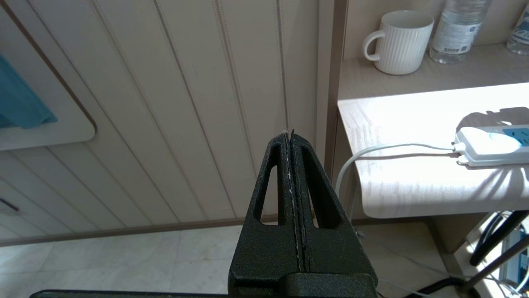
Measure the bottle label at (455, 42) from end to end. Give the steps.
True size ≈ 5.2 cm
Edges: (454, 53), (457, 24)
Apparent size = √((457 − 454)² + (53 − 24)²) = 29 px
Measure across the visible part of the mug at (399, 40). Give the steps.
True size ≈ 10.0 cm
Edges: (373, 32), (425, 49)
Apparent size = √((425 − 373)² + (49 − 32)²) = 55 px
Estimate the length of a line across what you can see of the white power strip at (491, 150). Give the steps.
True size ≈ 5.5 cm
Edges: (491, 126), (492, 165)
Apparent size = √((492 − 491)² + (165 − 126)²) = 39 px
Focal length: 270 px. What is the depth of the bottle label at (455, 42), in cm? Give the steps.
Depth = focal length × true size / apparent size = 270 × 5.2 / 29 = 48.4 cm
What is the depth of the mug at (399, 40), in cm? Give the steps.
Depth = focal length × true size / apparent size = 270 × 10.0 / 55 = 49.1 cm
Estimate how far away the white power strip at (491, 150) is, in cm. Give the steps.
Depth = focal length × true size / apparent size = 270 × 5.5 / 39 = 38.1 cm
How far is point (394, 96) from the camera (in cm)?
48.9
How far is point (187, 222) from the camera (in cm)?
111.3
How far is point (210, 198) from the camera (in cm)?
100.5
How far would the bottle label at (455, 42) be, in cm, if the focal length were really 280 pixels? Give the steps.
Depth = focal length × true size / apparent size = 280 × 5.2 / 29 = 50.2 cm
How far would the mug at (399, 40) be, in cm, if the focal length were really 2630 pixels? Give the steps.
Depth = focal length × true size / apparent size = 2630 × 10.0 / 55 = 478.2 cm
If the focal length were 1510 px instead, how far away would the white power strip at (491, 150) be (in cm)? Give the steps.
Depth = focal length × true size / apparent size = 1510 × 5.5 / 39 = 212.9 cm
